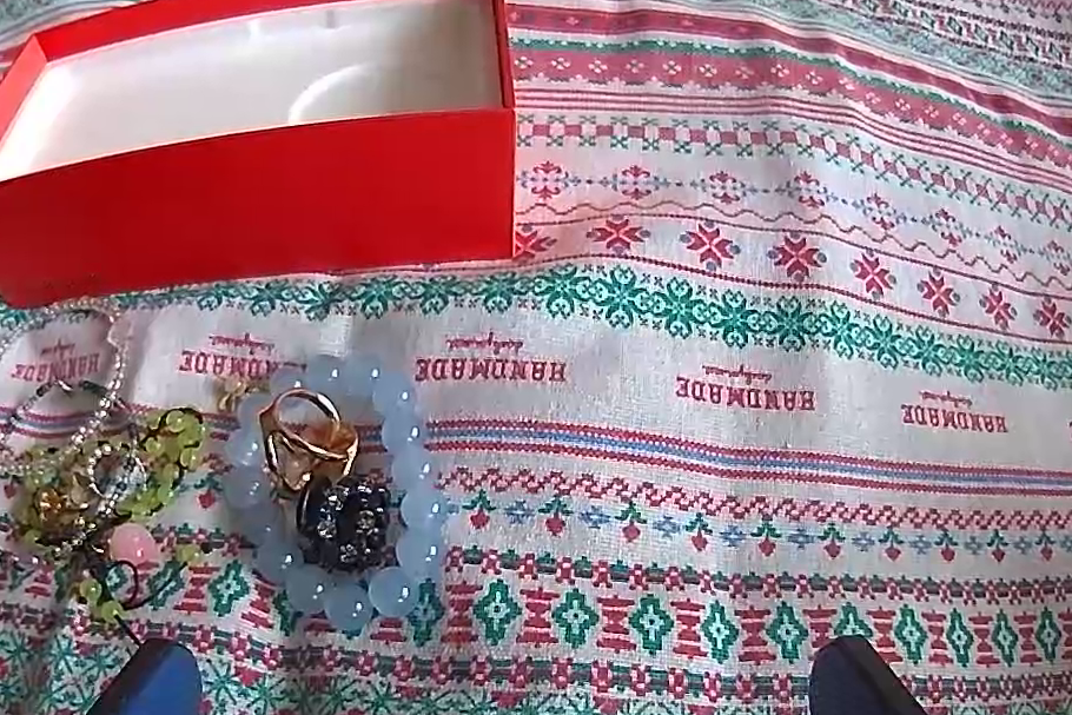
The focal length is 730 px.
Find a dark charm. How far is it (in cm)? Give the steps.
Position in the image: (342, 521)
Opposite edges: (296, 523), (389, 523)
Apparent size = 389 − 296 = 93 px
Actual size ≈ 2.3 cm
Depth = focal length × actual size / apparent size = 730 × 2.3 / 93 = 18.1 cm
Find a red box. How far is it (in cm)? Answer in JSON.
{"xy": [112, 164], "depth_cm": 16.3}
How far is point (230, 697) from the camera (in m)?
0.153
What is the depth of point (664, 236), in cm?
21.0
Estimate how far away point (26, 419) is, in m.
0.192
